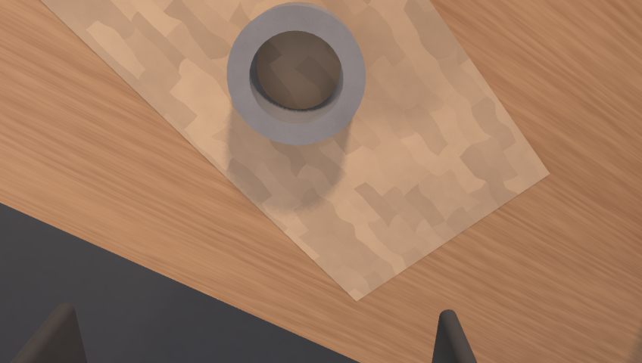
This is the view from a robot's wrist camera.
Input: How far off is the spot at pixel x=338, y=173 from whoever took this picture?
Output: 17.5 in
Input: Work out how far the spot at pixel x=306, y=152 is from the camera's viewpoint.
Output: 17.1 in
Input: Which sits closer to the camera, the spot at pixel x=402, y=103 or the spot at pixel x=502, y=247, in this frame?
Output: the spot at pixel x=402, y=103
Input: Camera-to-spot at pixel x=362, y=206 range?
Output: 18.1 in
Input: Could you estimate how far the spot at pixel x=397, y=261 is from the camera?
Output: 19.3 in
